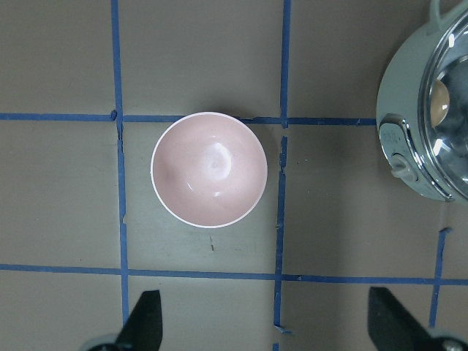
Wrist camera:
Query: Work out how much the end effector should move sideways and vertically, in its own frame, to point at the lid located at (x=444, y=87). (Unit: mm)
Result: The in-plane displacement from the gripper axis to the lid located at (x=444, y=87) amounts to 235 mm to the right and 136 mm up.
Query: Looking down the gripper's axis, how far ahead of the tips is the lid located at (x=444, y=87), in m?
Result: 0.265 m or so.
